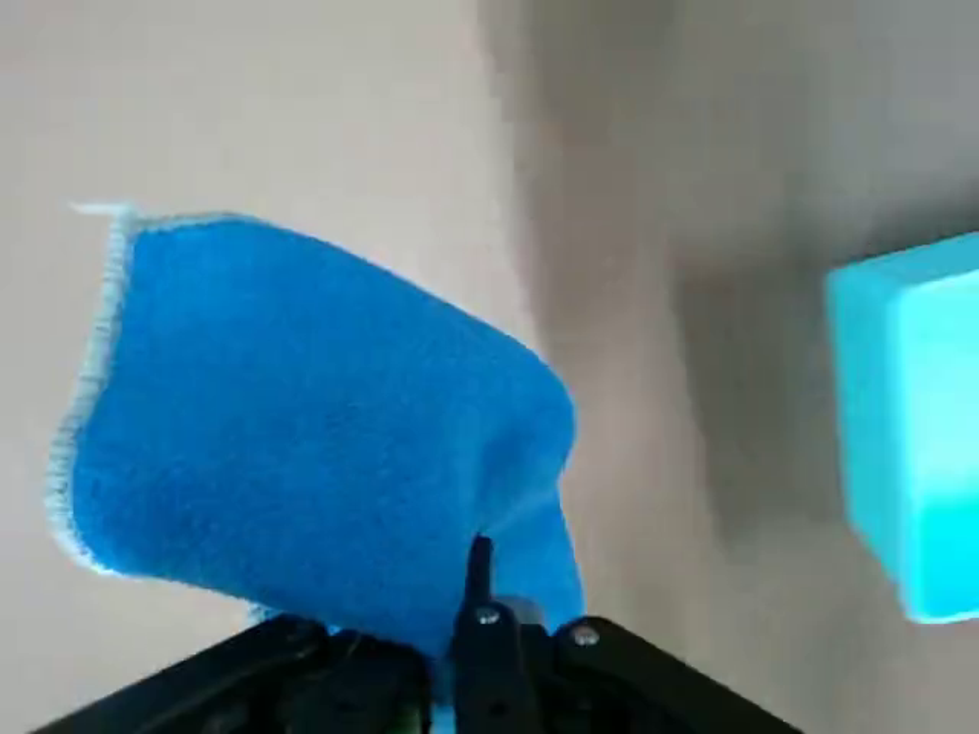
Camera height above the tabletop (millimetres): 426
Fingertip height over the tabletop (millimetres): 297
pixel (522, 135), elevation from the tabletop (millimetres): 0
